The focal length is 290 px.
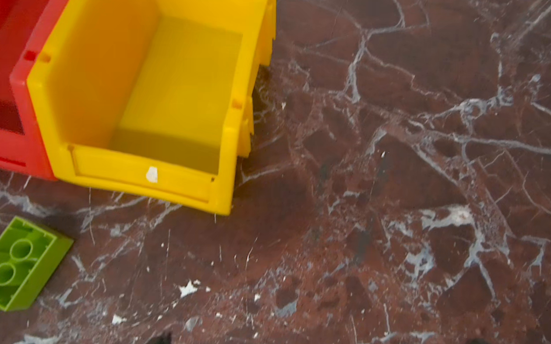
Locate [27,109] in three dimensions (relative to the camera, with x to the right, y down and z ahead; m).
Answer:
(-0.147, -0.035, 0.202)

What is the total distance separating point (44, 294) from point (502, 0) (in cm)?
52.1

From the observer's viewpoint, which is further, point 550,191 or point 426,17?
point 426,17

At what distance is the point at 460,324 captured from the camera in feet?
0.726

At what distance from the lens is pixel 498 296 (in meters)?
0.228

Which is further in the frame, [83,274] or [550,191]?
[550,191]

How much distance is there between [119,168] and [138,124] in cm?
6.1

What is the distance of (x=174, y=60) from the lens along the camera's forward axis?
0.942 ft

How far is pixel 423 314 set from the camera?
0.224 m

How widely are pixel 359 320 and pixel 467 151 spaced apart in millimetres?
182

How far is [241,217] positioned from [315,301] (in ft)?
0.283

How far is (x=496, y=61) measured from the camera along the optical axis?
301mm

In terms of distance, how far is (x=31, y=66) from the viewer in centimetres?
19.6

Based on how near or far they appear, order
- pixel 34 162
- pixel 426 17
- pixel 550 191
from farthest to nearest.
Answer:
pixel 426 17 > pixel 550 191 > pixel 34 162

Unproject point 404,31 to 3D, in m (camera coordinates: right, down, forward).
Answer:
(0.141, -0.142, 0.310)

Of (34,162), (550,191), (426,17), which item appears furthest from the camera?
(426,17)

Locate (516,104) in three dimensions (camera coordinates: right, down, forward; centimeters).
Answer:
(25.5, -6.7, 28.5)

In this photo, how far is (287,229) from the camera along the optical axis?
0.805 feet

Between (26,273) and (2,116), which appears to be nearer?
(26,273)

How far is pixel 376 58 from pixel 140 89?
0.737ft

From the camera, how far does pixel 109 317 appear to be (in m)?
0.227

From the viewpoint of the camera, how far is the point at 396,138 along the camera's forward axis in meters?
0.272

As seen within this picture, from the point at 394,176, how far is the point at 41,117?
25.9 centimetres
